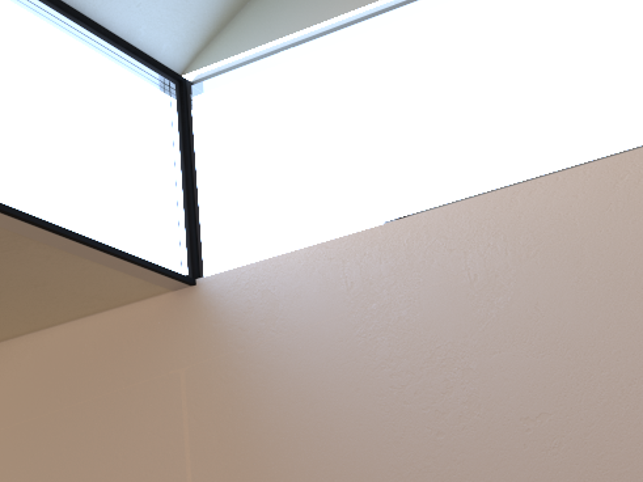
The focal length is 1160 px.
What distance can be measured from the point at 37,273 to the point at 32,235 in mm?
237

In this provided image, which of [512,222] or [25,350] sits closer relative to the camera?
[512,222]

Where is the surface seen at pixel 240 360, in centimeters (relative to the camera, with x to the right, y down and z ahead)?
(-19, 29, 281)

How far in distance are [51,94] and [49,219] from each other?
33cm

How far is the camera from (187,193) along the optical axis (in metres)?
3.09

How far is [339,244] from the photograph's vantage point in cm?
277

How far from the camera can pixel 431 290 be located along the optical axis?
259cm

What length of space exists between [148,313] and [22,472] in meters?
0.54

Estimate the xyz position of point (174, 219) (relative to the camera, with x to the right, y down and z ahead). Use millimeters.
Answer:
(-374, -53, 3059)

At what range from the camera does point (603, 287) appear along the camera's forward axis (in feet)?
7.80

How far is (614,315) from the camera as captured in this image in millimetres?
2343

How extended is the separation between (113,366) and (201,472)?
417mm

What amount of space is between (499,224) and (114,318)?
1086mm

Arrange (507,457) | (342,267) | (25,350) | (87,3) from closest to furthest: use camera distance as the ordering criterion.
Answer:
(507,457)
(342,267)
(87,3)
(25,350)

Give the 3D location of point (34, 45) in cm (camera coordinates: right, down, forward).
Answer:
(-66, -45, 283)

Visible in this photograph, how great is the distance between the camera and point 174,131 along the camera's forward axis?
10.4 ft

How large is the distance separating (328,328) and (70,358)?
79 cm

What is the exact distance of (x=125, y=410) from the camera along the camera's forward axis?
116 inches

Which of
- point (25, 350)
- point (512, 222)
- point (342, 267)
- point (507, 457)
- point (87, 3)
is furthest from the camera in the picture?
point (25, 350)

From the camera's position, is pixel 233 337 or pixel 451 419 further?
pixel 233 337

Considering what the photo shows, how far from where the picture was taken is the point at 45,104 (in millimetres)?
2780

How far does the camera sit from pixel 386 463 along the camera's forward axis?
2.52 meters
